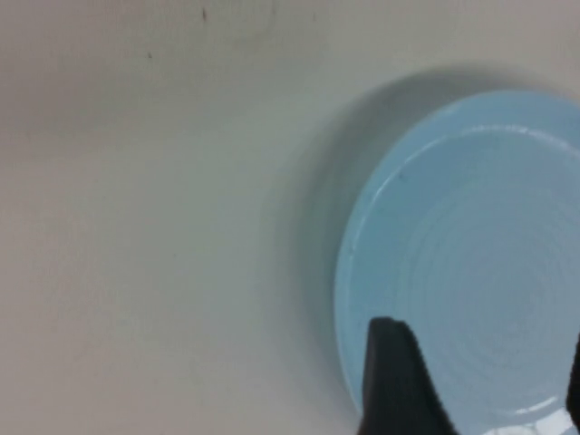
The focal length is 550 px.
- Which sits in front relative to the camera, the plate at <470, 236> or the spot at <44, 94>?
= spot at <44, 94>
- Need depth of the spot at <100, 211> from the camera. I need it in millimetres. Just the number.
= 201
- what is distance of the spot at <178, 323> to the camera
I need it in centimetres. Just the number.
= 20.2
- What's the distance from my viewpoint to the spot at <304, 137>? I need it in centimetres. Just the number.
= 23.0
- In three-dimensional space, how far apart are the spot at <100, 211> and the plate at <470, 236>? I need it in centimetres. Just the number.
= 15.7
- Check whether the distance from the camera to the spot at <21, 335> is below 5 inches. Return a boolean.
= false
